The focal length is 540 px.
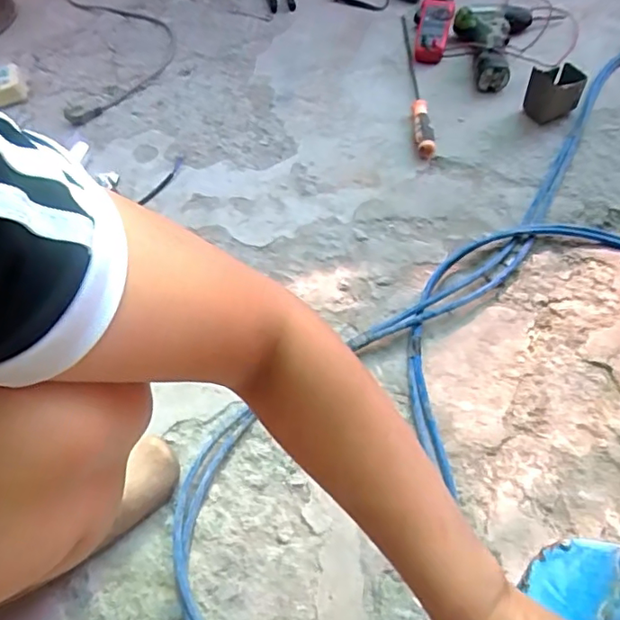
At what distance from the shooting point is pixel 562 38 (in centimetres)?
97.8

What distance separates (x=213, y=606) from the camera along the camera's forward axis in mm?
534

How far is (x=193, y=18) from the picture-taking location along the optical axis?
1.089m

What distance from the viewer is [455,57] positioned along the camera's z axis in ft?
3.085

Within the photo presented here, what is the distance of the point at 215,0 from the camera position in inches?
44.79

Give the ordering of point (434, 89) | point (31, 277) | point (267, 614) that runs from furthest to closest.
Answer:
point (434, 89)
point (267, 614)
point (31, 277)

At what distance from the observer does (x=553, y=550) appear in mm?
383

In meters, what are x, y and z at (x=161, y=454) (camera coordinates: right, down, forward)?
(-0.158, 0.154, 0.579)

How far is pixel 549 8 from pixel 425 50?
9.99 inches

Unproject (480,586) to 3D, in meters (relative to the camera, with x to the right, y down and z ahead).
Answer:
(0.100, 0.161, 0.318)

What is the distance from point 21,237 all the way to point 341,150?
729mm

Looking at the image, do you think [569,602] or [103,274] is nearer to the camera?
[103,274]

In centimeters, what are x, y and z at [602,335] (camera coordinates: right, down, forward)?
(35.0, 3.0, 65.3)

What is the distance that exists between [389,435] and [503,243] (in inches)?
19.45

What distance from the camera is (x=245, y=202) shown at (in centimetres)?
80.4

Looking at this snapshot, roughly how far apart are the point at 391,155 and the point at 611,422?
0.490 meters

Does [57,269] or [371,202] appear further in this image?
[371,202]

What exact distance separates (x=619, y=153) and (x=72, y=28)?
3.550ft

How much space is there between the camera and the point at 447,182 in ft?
2.688

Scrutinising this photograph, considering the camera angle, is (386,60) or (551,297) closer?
(551,297)

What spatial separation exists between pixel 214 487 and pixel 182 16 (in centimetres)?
94.8

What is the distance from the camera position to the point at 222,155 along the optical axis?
85.6cm

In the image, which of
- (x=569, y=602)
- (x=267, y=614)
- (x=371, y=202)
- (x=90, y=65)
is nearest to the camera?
(x=569, y=602)
